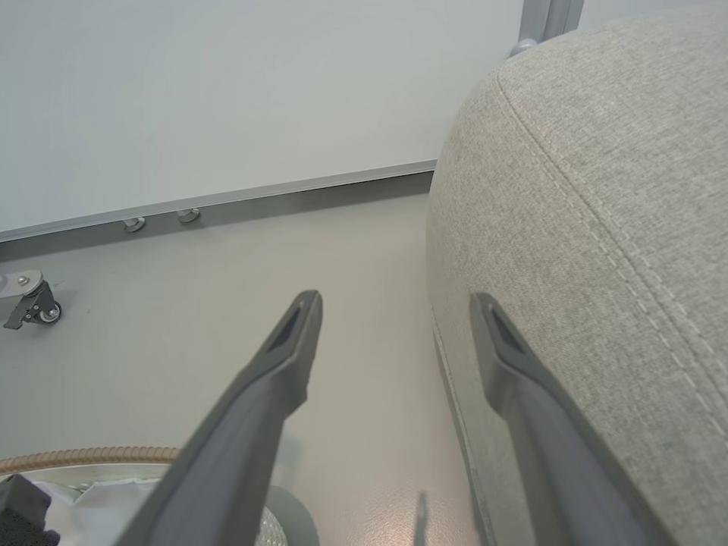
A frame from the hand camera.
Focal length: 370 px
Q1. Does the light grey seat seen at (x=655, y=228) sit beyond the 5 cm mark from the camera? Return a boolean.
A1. true

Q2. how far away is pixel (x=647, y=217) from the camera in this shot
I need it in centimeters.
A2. 12.5 cm

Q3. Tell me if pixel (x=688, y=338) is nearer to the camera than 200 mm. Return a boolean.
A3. true

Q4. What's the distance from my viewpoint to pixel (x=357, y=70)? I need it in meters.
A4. 0.469 m

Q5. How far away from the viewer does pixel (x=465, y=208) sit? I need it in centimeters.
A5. 21.5 cm

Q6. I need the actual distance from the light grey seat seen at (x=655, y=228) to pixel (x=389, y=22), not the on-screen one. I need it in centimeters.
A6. 42.0 cm

